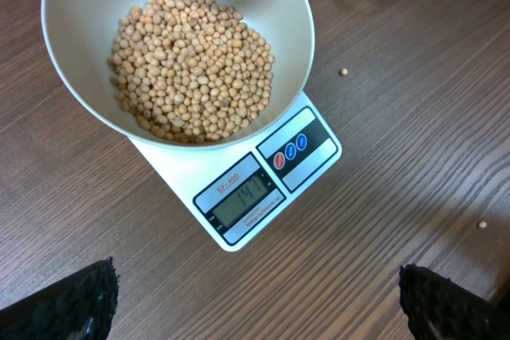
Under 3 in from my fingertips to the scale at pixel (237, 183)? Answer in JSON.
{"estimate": false}
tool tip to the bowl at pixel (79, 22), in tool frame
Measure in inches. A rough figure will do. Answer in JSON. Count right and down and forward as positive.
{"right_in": -5, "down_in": -3, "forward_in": 6}
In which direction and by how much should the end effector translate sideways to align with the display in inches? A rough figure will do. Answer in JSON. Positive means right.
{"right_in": -1}
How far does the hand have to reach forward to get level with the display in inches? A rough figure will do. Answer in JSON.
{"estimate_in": 6}
